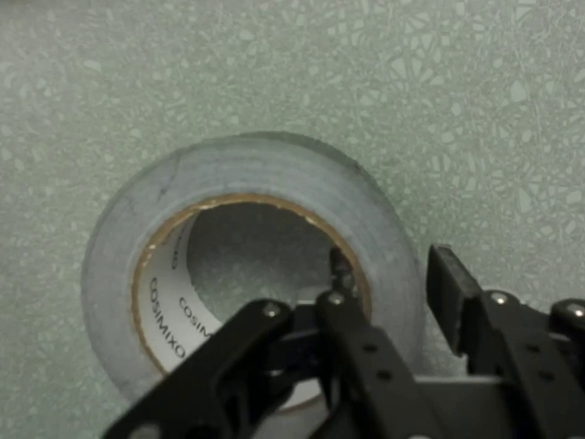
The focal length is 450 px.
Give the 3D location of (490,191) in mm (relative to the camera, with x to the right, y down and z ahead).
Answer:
(82, -12, 183)

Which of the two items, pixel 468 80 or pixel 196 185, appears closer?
pixel 196 185

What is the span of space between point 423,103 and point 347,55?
0.036m

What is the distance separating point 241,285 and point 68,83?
0.367 feet

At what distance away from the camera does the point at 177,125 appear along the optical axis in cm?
18.9

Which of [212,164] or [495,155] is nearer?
[212,164]

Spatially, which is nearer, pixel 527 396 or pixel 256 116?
pixel 527 396

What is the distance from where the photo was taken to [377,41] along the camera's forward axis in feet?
0.567

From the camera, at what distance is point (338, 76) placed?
17.8 cm

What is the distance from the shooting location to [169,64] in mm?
183

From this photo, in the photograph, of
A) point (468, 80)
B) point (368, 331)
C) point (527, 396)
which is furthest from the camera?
point (468, 80)

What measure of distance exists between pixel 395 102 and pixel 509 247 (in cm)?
7.9

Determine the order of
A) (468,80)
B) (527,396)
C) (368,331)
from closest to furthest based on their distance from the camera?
(527,396) < (368,331) < (468,80)

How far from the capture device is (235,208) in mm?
194

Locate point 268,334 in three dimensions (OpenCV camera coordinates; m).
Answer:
(-0.006, 0.028, 0.109)

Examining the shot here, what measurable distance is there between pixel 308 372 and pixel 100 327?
7.9 centimetres

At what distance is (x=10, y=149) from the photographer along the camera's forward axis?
199mm

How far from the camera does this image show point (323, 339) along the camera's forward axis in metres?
0.118

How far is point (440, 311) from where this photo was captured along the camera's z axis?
0.154 meters

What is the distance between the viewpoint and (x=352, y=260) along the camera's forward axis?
0.466 ft

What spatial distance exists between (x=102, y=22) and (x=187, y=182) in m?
0.089

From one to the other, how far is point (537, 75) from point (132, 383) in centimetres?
19.0

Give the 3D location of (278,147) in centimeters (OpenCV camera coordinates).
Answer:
(-0.4, -2.2, 13.7)
